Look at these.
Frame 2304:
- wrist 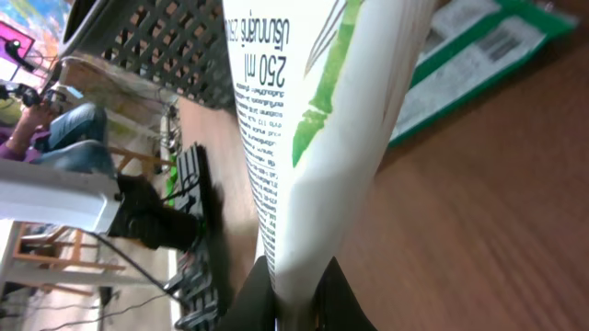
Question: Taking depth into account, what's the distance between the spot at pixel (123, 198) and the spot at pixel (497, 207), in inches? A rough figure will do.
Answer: 17

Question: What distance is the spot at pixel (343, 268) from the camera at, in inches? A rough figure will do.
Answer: 14

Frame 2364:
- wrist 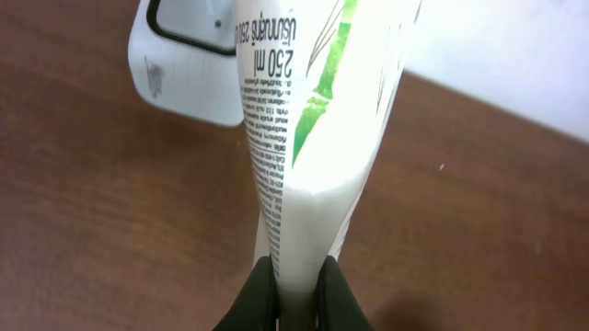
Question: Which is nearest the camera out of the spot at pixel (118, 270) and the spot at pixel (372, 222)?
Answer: spot at pixel (118, 270)

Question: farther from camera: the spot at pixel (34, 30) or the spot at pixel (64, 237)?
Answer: spot at pixel (34, 30)

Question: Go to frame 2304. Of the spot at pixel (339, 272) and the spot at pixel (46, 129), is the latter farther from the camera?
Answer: yep

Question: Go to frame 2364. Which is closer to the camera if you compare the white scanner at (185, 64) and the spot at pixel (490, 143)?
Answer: white scanner at (185, 64)

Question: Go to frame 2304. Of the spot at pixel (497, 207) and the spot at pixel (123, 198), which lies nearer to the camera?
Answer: spot at pixel (497, 207)

